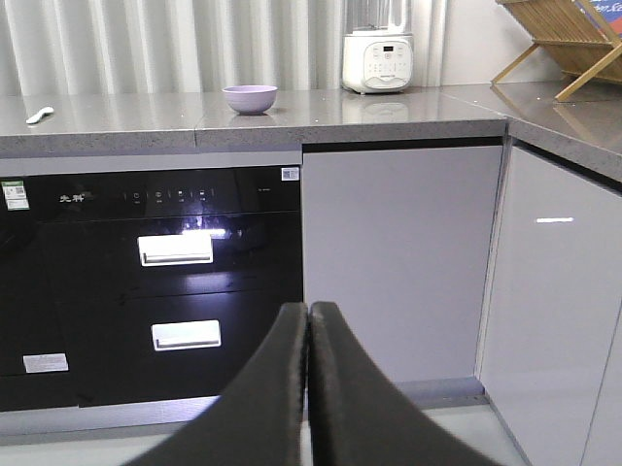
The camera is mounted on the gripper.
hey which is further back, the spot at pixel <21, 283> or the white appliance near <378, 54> white appliance near <378, 54>
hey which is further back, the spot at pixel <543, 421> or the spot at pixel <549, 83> spot at pixel <549, 83>
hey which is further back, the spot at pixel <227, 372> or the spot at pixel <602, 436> spot at pixel <227, 372>
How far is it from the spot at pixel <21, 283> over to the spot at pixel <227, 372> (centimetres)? 53.2
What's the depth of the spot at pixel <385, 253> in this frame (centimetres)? 117.3
